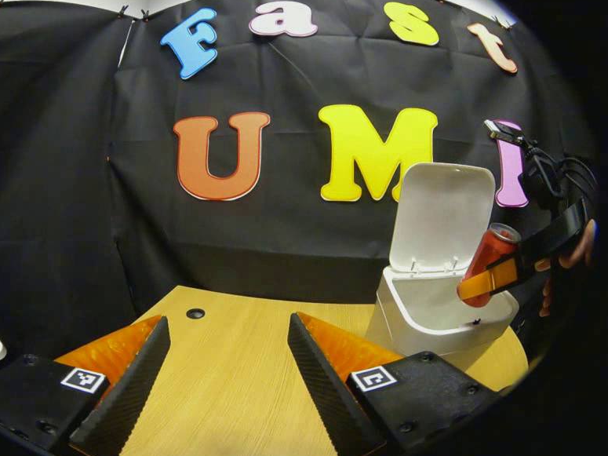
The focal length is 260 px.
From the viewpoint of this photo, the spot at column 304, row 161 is 0.646m away.
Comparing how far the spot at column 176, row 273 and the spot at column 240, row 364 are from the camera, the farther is the spot at column 176, row 273.
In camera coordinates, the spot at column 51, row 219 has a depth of 0.428m.
